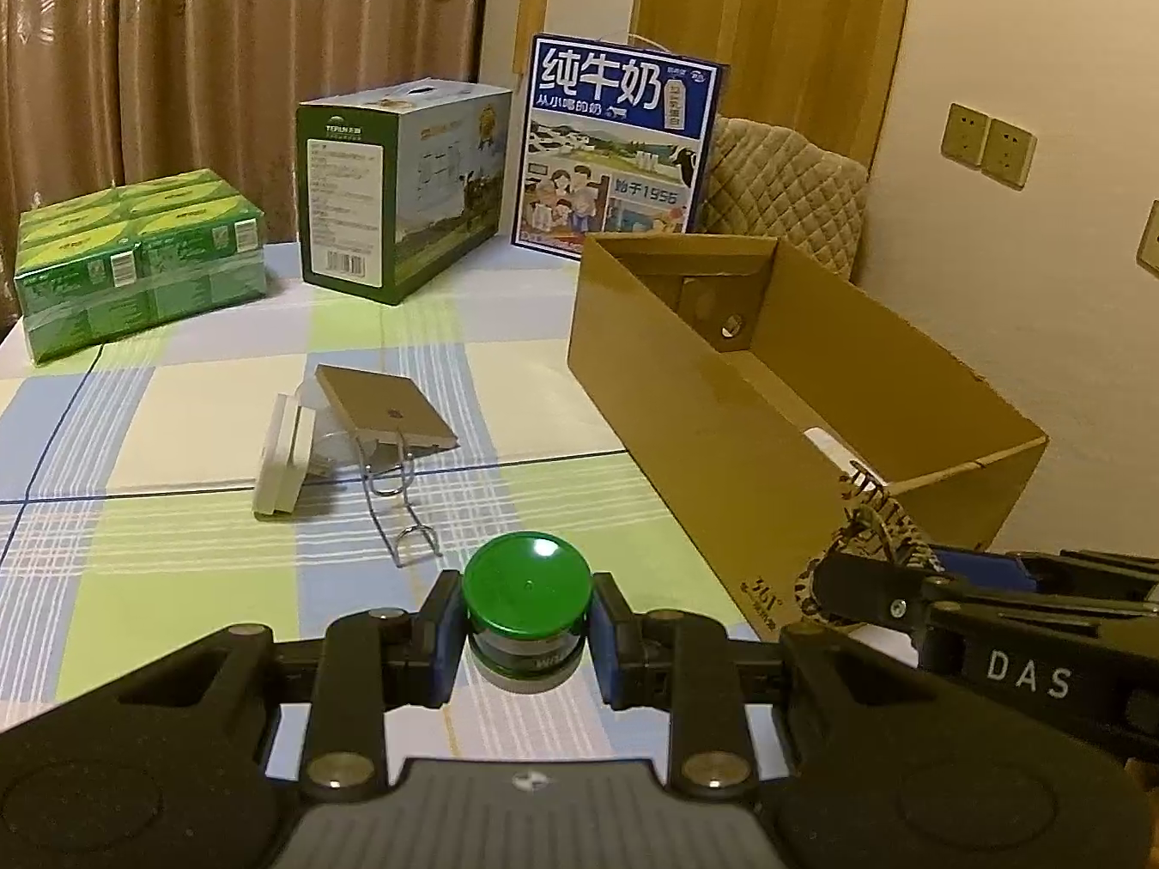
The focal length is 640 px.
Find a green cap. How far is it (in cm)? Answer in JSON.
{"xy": [524, 583], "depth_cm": 13.9}
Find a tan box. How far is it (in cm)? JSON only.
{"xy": [715, 413], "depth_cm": 36.8}
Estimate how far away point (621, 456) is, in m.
0.488
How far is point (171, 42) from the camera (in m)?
1.100
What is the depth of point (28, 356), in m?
0.496
